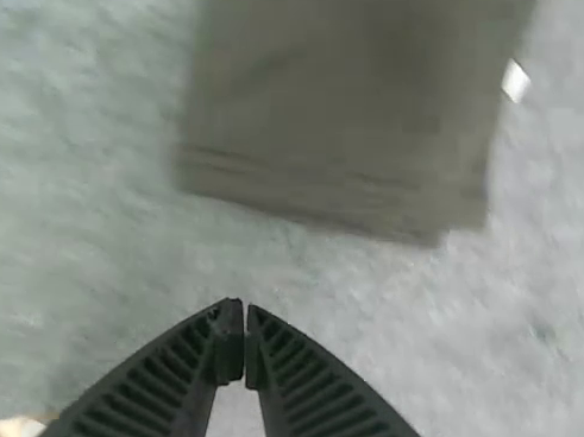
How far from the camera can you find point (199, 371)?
10.7 centimetres

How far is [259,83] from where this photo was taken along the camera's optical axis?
235 mm

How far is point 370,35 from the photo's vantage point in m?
0.25

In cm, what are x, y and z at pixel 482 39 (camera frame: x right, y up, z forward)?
(9.1, 8.5, 26.1)

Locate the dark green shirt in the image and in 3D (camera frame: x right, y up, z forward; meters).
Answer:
(364, 74), at (0.034, 0.067, 0.251)

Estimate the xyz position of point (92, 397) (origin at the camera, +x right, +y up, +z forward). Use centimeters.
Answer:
(-3.5, -3.1, 9.3)

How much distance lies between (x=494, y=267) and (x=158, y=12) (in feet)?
0.72

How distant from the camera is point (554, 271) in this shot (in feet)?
1.02

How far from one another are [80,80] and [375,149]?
5.43 inches

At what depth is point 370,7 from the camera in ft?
0.82

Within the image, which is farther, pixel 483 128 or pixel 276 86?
pixel 483 128

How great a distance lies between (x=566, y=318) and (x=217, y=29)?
25.3 centimetres

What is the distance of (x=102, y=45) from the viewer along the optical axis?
241 mm

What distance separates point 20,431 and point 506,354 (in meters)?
0.26

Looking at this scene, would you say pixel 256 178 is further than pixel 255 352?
Yes

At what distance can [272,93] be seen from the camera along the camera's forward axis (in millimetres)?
237

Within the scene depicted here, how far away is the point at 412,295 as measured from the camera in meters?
0.29
